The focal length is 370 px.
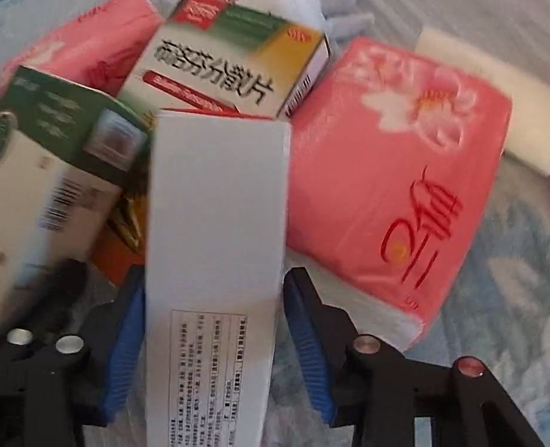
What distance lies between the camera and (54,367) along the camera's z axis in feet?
0.207

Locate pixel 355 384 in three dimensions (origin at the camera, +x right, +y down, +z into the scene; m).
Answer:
(0.019, 0.036, 0.074)

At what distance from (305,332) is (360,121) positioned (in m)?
0.083

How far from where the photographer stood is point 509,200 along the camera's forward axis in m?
0.169

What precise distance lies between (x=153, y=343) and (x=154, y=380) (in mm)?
14

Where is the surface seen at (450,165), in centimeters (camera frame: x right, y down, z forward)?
(6.6, -1.9, 12.3)

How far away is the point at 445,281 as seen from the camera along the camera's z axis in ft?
0.354

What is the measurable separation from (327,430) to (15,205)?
0.520 feet

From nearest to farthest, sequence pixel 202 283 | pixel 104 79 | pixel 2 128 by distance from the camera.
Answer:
pixel 202 283, pixel 2 128, pixel 104 79

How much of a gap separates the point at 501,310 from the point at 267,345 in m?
0.120

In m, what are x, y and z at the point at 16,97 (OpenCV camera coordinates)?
(-0.116, -0.056, 0.127)

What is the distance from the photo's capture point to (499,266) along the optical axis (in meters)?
0.157

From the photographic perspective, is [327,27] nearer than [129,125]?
No

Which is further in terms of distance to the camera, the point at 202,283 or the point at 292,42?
the point at 292,42

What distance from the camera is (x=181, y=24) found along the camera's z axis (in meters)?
0.157

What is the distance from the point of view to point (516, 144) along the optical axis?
15.9 centimetres

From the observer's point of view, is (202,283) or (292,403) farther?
(292,403)

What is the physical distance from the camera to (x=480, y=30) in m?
0.223

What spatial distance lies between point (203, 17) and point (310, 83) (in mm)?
65

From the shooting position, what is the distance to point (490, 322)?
0.148 metres

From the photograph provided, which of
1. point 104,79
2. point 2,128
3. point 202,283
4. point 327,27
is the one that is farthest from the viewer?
point 327,27

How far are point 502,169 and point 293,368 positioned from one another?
0.153 m

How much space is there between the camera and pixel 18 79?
130mm
